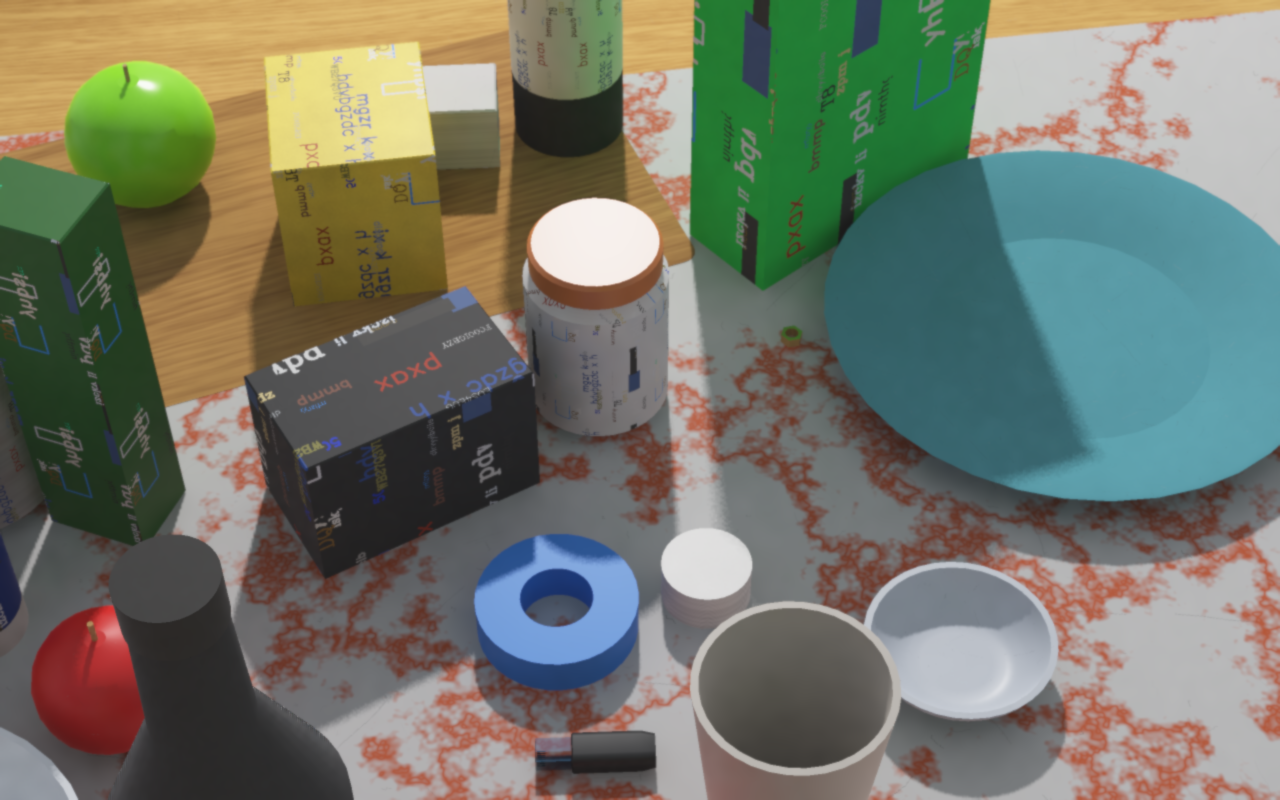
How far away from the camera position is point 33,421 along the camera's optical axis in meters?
0.910

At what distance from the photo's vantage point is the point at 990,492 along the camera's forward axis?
3.199ft

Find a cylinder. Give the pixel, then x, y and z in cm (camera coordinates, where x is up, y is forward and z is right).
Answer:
(705,577), at (-7.7, 91.5, 2.9)

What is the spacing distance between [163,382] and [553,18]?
0.880 ft

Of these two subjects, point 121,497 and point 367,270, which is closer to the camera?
point 121,497

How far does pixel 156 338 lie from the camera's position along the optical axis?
1044 mm

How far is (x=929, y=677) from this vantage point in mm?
899

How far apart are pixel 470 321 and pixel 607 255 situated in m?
0.069

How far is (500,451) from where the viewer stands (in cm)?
94.8

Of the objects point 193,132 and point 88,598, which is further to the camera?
point 193,132

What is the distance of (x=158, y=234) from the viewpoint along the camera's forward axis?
109.6 cm

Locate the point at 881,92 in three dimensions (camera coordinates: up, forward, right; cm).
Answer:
(15.1, 103.3, 11.9)

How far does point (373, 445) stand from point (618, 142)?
0.311 metres

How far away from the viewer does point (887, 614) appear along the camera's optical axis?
910mm

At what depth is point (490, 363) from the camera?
928mm

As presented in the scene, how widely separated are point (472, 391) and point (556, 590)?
0.097 meters

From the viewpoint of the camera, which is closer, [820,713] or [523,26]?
[820,713]

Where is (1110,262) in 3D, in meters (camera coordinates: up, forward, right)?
(0.070, 1.075, 0.241)
